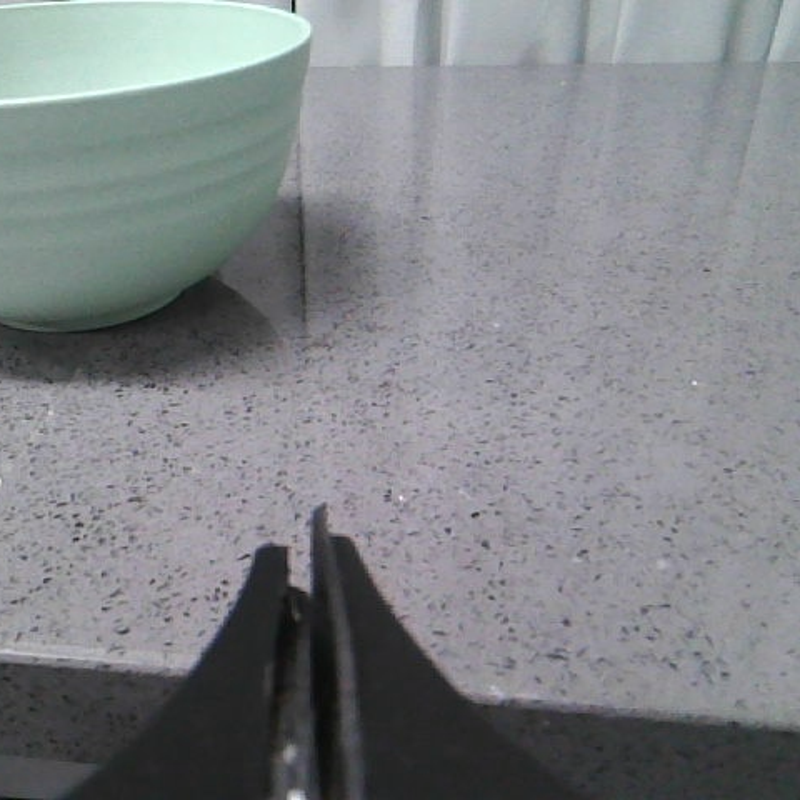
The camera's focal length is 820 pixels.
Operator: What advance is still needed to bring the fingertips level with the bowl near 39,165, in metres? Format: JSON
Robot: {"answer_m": 0.138}
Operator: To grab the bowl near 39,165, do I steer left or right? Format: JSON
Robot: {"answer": "left"}
